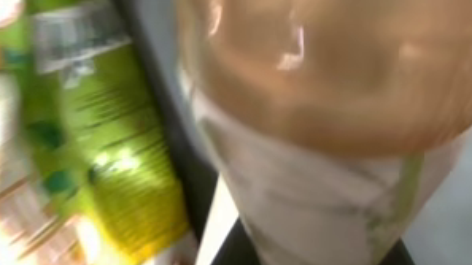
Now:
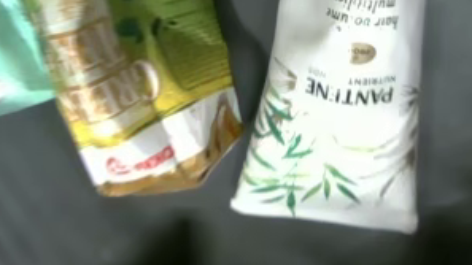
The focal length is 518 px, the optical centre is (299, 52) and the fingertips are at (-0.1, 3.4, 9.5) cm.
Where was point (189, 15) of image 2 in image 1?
[133, 156]
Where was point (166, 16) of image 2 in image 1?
[104, 162]
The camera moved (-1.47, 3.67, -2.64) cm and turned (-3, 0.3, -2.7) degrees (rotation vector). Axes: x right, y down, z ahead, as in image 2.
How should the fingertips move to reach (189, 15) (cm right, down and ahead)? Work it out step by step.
Match in image 1: (133, 156)
Lens distortion: small
Without the rotation = (133, 156) rotated by (3, -0.3, 2.7) degrees = (127, 120)
Shift in y = 120 − 15 = 105 px
Pixels from centre = 120 − 52 = 68 px
Depth = (focal length × move down − pixels from centre × move ahead) ÷ shift = (518 × 3.67 − 68 × (-2.64)) ÷ 105 = (1901.06 − (-179.52)) ÷ 105 = 2080.58 ÷ 105 = 19.8 cm
Right of the camera = (x − centre x) × depth ÷ focal length = (189 − 299) × 19.8 ÷ 518 = -4.2 cm
Down from the camera = (y − centre y) × depth ÷ focal length = (15 − 52) × 19.8 ÷ 518 = -1.4 cm
Offset = (right, down, depth) − fingertips = (-4.2, -1.4, 19.8) − (-0.1, 3.4, 9.5) = (-4.1, -4.8, 10.3) cm
Between the fingers? no
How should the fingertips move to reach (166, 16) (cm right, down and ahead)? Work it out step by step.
Match in image 1: (104, 162)
Lens distortion: small
Without the rotation = (104, 162) rotated by (3, -0.3, 2.7) degrees = (98, 125)
Shift in y = 125 − 16 = 109 px
Pixels from centre = 125 − 52 = 73 px
Depth = (focal length × move down − pixels from centre × move ahead) ÷ shift = (518 × 3.67 − 73 × (-2.64)) ÷ 109 = (1901.06 − (-192.72)) ÷ 109 = 2093.78 ÷ 109 = 19.2 cm
Right of the camera = (x − centre x) × depth ÷ focal length = (166 − 299) × 19.2 ÷ 518 = -4.9 cm
Down from the camera = (y − centre y) × depth ÷ focal length = (16 − 52) × 19.2 ÷ 518 = -1.3 cm
Offset = (right, down, depth) − fingertips = (-4.9, -1.3, 19.2) − (-0.1, 3.4, 9.5) = (-4.8, -4.7, 9.7) cm
Between the fingers? no
